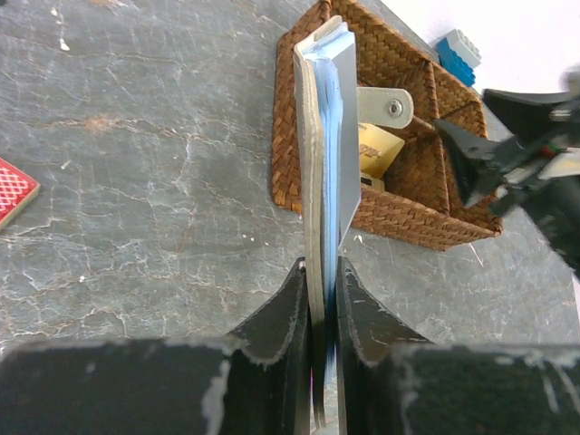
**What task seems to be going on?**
Moving items into or out of a basket

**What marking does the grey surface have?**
Marble-like veins

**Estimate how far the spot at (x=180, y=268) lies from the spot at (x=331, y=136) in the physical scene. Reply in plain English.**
Around 8.3 inches, point to point.

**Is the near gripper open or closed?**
It is closed around a thin, flat object.

